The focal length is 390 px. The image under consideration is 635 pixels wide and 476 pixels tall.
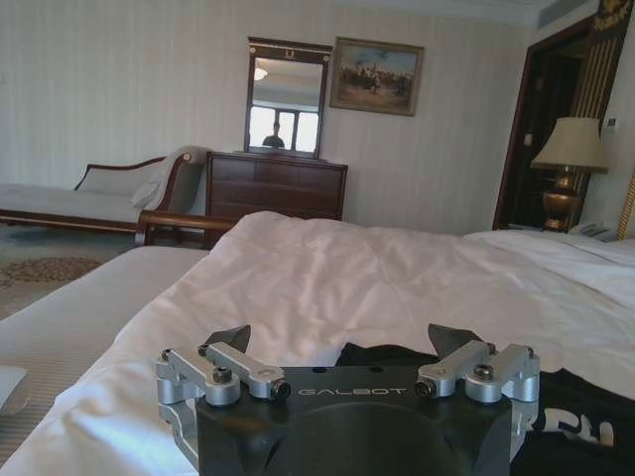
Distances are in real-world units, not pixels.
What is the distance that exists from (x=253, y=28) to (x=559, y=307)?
336.6 cm

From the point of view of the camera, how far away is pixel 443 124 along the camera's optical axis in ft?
11.784

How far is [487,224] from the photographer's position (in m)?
3.797

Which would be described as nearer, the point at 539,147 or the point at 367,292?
the point at 367,292

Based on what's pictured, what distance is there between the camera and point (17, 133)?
11.416 feet

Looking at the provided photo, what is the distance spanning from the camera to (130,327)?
0.546 metres

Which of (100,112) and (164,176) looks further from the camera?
(100,112)

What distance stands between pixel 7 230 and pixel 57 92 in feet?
4.194

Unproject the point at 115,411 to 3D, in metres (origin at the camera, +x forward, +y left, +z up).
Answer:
(0.368, 0.194, -0.161)

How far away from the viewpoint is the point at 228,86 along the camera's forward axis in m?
3.454

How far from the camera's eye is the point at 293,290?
83.2cm

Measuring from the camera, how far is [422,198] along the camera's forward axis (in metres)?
3.727

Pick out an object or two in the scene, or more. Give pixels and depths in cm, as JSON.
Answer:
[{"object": "T-shirt", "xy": [585, 398], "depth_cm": 46.7}]

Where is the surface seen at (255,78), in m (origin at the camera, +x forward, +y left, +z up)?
(3.418, 0.562, 1.439)

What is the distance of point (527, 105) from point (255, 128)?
7.948 ft

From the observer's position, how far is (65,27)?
330.7cm

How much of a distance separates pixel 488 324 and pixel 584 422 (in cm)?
32.7

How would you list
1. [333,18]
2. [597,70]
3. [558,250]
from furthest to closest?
[333,18] → [597,70] → [558,250]
